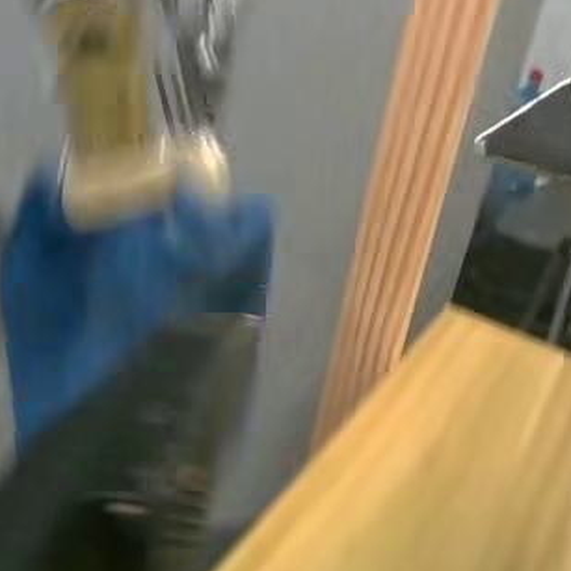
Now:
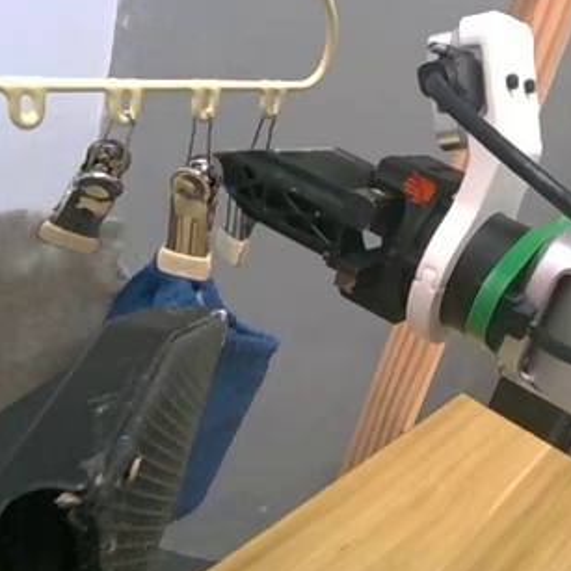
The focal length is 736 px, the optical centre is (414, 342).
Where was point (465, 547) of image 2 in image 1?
[502, 509]
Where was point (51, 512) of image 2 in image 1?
on the gripper
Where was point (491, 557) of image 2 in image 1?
[537, 515]
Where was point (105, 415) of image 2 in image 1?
on the gripper
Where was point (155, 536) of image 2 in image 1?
on the gripper
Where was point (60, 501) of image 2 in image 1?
on the gripper
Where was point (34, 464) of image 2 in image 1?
on the gripper
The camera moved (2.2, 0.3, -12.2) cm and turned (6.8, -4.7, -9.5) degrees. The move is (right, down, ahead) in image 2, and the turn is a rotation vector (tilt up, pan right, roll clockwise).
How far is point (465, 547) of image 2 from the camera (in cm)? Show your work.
Match in image 1: (502, 509)
Lens distortion: small
With the camera's turn undone = (502, 509) rotated by (-6.8, 4.7, 9.5) degrees = (530, 624)
Shift in y = 624 - 547 = 77 px
Pixels from centre = 624 - 342 = 282 px
Depth = (focal length * move down - pixels from centre * move ahead) / shift = (736 * 0.3 - 282 * (-12.2)) / 77 = (220.8 - (-3440.4)) / 77 = 3661.2 / 77 = 47.5 cm
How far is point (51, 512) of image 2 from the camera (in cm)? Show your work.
Match in image 1: it moves with the camera, so can't triangulate
Depth: about 6.1 cm
